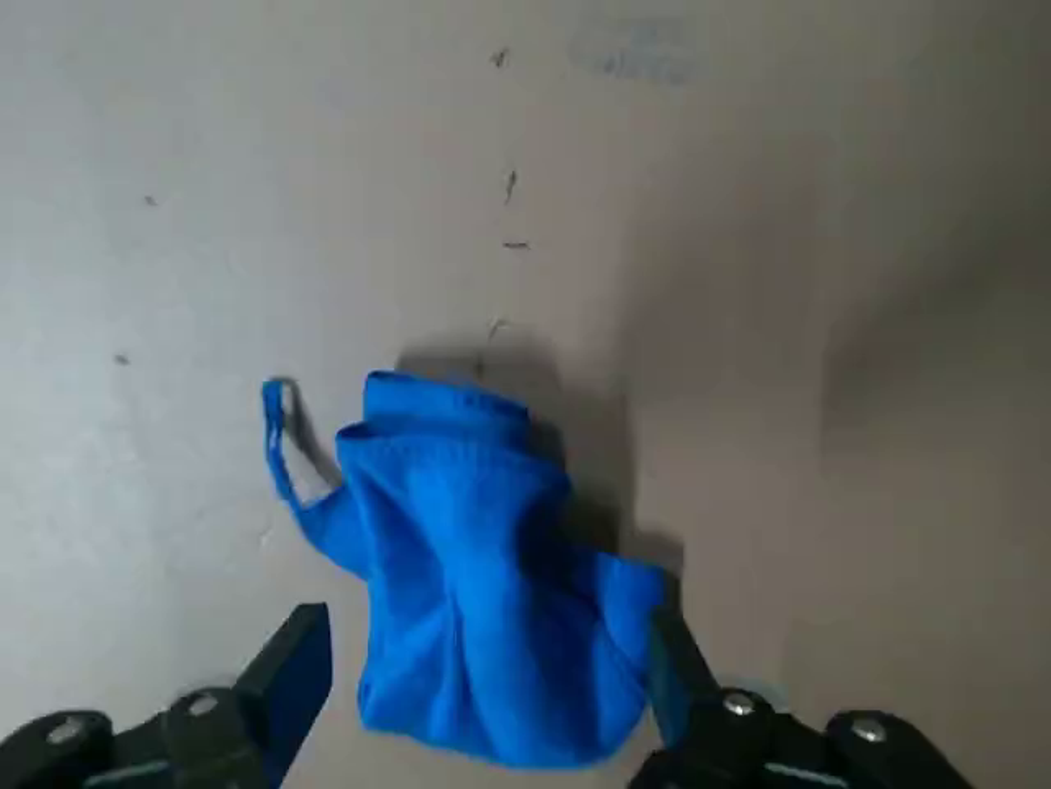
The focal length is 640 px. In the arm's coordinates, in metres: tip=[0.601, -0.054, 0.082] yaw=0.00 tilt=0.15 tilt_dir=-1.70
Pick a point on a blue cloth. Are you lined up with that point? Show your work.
Blue cloth: at (477, 577)
Where the gripper would land: (502, 539)
Gap right in the picture ~ -0.009 m
Gap up in the picture ~ -0.015 m
Picture right, in the arm's axes = (cos(yaw), sin(yaw)) = (cos(0.00), sin(0.00)) = (1.000, 0.000)
Picture up, in the arm's axes = (-sin(yaw), cos(yaw)) = (0.000, 1.000)
Move = gap right * picture right + gap up * picture up = -0.009 * (1.000, 0.000) + (-0.015) * (0.000, 1.000) = (-0.009, -0.015) m
Target = tip + move = (0.601, -0.054) + (-0.009, -0.015) = (0.592, -0.069) m
Distance to move = sqrt((-0.009)**2 + (-0.015)**2) = 0.017 m
Lined up (within 0.02 m)? 0.017 < 0.02, so yes
